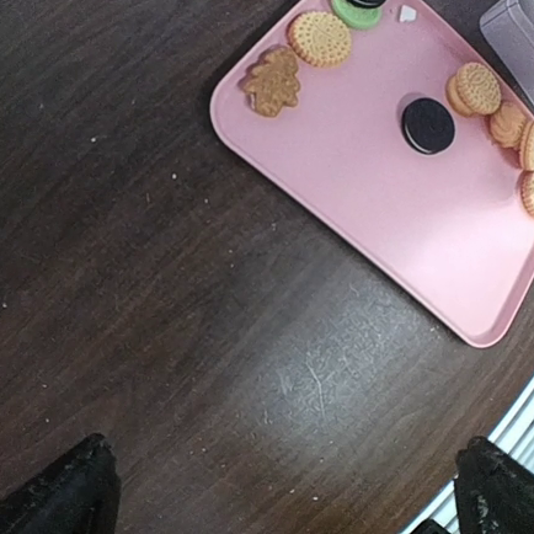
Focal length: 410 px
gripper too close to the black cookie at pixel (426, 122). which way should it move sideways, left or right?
Left
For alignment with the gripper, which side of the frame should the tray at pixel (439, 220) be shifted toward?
Left
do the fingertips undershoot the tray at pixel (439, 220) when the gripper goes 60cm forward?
No
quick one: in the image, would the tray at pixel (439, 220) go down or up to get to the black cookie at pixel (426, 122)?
Up
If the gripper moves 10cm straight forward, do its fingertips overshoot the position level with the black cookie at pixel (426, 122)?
No
